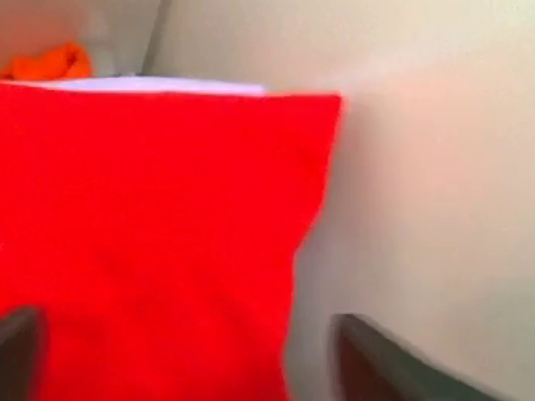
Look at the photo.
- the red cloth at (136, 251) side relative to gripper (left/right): left
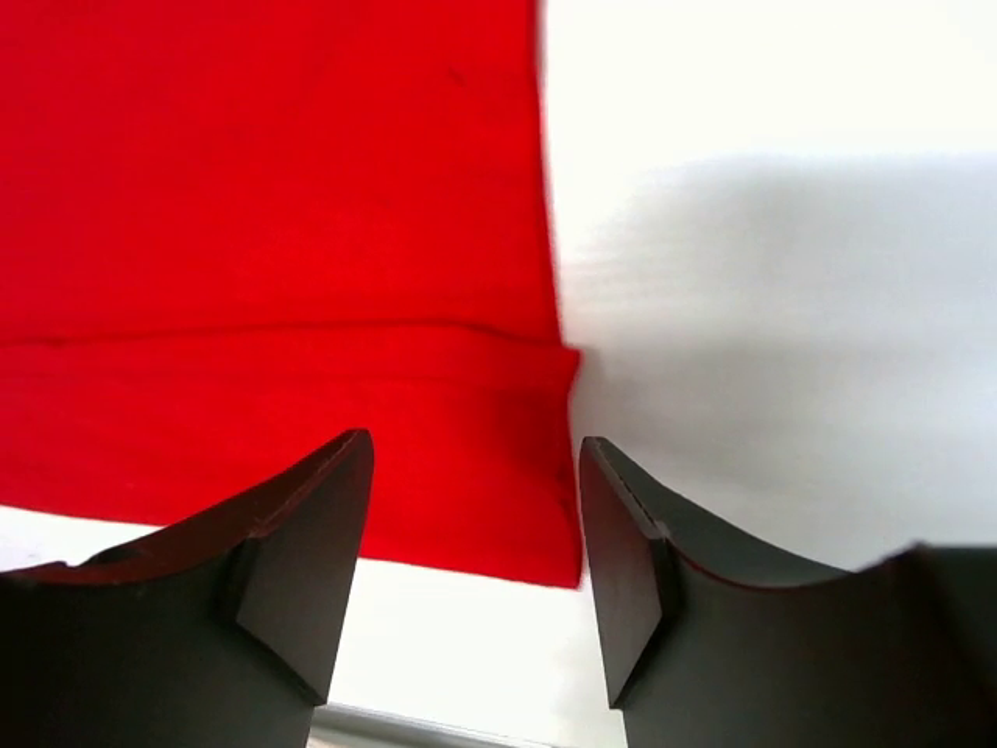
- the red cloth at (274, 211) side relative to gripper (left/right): left
